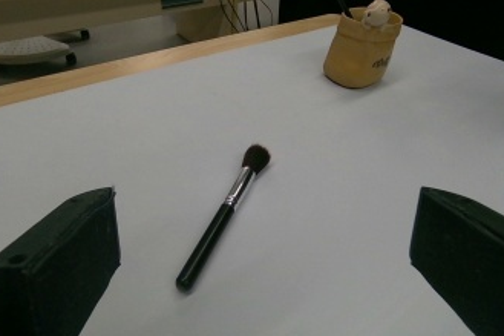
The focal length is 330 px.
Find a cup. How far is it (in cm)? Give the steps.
Location: (359, 56)
Endpoints: (335, 37), (389, 57)
Apparent size = sqrt((389 - 335)**2 + (57 - 37)**2) = 58 px
True size ~ 7.2 cm
Distance from the camera = focal length * true size / apparent size = 330 * 7.2 / 58 = 41.0 cm
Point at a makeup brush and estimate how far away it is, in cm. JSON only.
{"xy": [258, 155], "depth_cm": 29.7}
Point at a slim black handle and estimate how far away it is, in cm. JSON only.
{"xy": [186, 281], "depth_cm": 21.3}
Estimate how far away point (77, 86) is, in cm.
44.0
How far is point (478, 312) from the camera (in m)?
0.073
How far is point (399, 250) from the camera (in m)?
0.247
